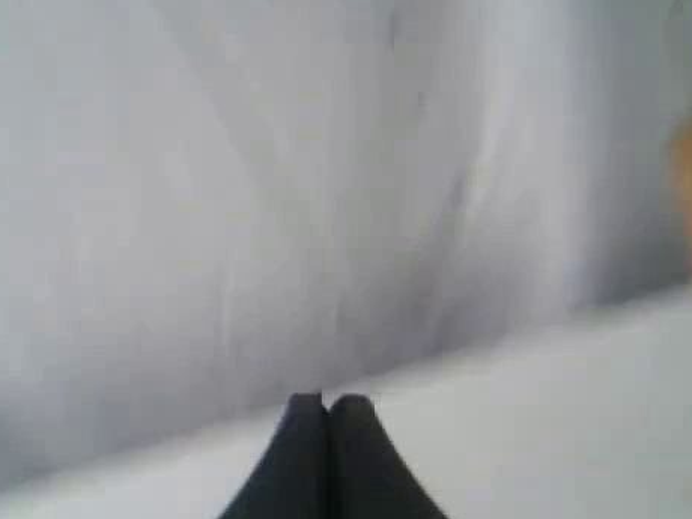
Question: Quick one: depth of the spot at pixel (480, 75)? Use a full sentence.
Answer: From the viewpoint of this photo, the spot at pixel (480, 75) is 62.6 cm away.

Question: Can you tell if the spot at pixel (608, 119) is more than 30 cm away from the camera? (Y/N)
Answer: Y

Question: Distance of the spot at pixel (6, 440) from the lens? Use a full sentence.
Answer: The spot at pixel (6, 440) has a depth from the camera of 67.8 cm.

Question: Measure how far the spot at pixel (679, 485) and the spot at pixel (6, 440) are from each other. Use a full sentence.
Answer: The straight-line distance between the spot at pixel (679, 485) and the spot at pixel (6, 440) is 56.1 cm.

Question: Give the depth of the spot at pixel (315, 191) relative to the camera. Use a full sentence.
Answer: In this image, the depth of the spot at pixel (315, 191) is roughly 63.6 cm.

Question: hey which is further back, the spot at pixel (679, 485) or the spot at pixel (518, 131)
Use a full sentence.
Answer: Comparing the spot at pixel (518, 131) and the spot at pixel (679, 485), the more distant object is the spot at pixel (518, 131).

Question: Checking: how far is the spot at pixel (640, 86) from my camera right now? Use a full sentence.
Answer: The spot at pixel (640, 86) has a depth from the camera of 65.7 cm.

